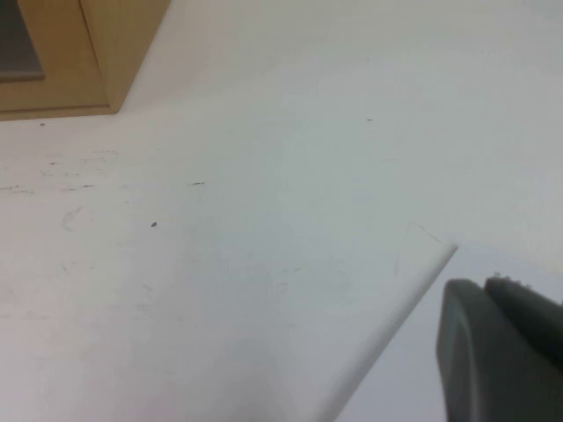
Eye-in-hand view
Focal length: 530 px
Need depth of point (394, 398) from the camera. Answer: 0.241 meters
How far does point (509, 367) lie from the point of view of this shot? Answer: 0.075 meters
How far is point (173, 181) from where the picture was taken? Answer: 0.382 meters
